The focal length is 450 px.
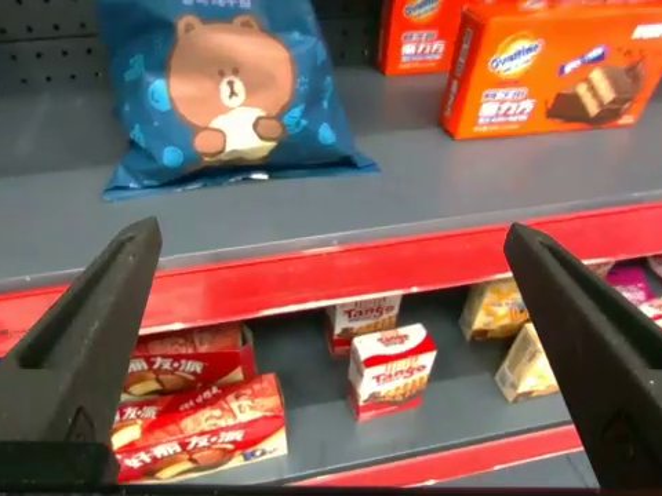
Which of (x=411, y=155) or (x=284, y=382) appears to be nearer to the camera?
(x=411, y=155)

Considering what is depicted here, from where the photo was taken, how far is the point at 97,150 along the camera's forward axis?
379mm

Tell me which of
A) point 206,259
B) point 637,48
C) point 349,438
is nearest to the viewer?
point 206,259

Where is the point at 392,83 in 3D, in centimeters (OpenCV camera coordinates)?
(6.4, -17.6, 48.4)

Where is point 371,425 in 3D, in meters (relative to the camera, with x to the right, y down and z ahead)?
(0.056, 0.249, 0.634)

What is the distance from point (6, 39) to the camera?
1.408 feet

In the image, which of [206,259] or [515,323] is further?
[515,323]

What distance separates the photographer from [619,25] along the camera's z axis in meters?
0.35

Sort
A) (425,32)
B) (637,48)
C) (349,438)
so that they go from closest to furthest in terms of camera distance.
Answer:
(637,48) → (425,32) → (349,438)

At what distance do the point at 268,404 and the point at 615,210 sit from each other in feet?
1.33

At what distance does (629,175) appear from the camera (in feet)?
1.17

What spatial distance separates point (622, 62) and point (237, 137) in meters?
0.31

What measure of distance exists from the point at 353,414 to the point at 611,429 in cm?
59.2

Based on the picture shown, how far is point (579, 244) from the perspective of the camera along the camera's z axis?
1.114ft

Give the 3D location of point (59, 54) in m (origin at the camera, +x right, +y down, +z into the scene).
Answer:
(-0.282, -0.202, 0.448)

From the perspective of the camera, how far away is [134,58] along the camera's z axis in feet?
0.97

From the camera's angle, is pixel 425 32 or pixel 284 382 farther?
pixel 284 382

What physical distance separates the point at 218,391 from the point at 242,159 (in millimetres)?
336

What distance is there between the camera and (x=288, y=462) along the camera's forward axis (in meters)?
0.59

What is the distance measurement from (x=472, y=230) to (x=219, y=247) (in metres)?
0.17

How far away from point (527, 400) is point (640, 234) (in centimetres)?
40.0

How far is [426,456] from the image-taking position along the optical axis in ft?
2.02

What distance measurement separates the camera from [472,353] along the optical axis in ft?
2.36
